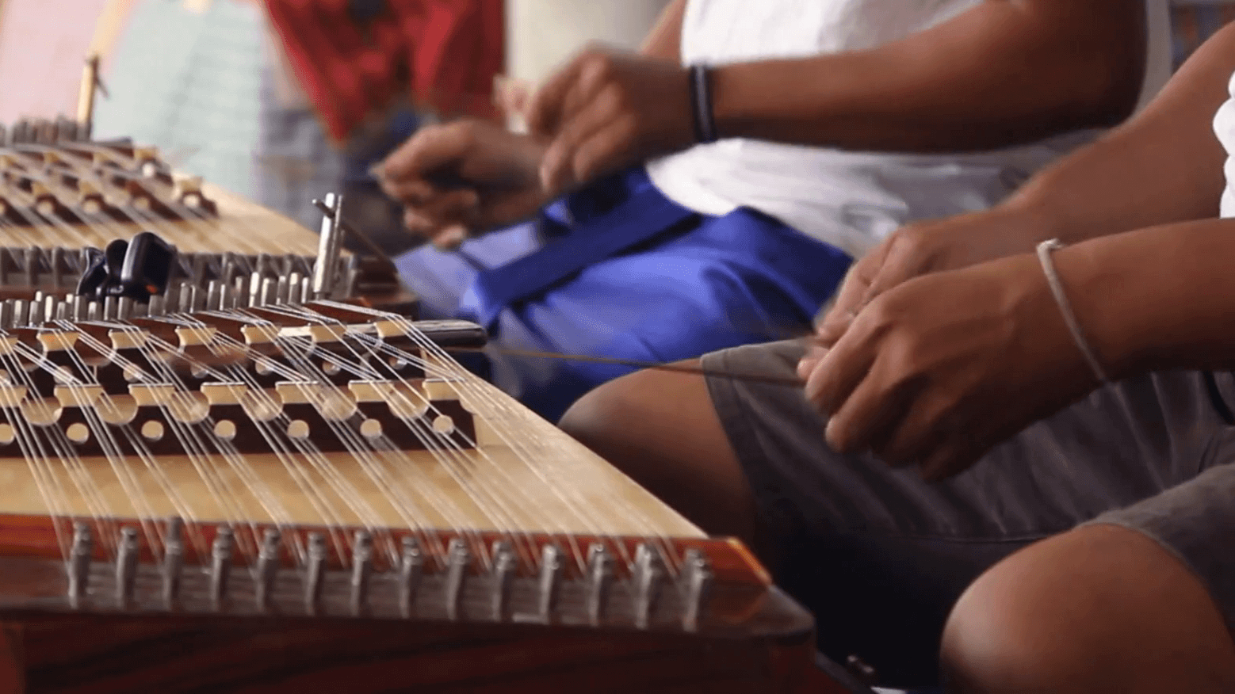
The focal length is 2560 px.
### What's the camera depth reading for the second wooden dulcimer at (12, 236)? Roughly is fine.
About 1.50 meters from the camera.

### Which is nearer to the camera, would you say: the point at (484, 151) or the point at (1133, 271)?
The point at (1133, 271) is nearer.

### Range to the beaded bracelet at (1066, 306)? Roughly is fine.
Somewhere near 1.08 meters.

### Depth check: is the thai wooden dulcimer at (275, 513) in front of the point at (838, 530) from the camera's point of view?
yes

### Length of the straight line joining the beaded bracelet at (1066, 306) and the second wooden dulcimer at (12, 236)? Roughly is fine.
Straight line: 0.67 meters.

### From this vantage point, how far off is the point at (193, 474)? Roughly is fine.
Approximately 1.06 meters.

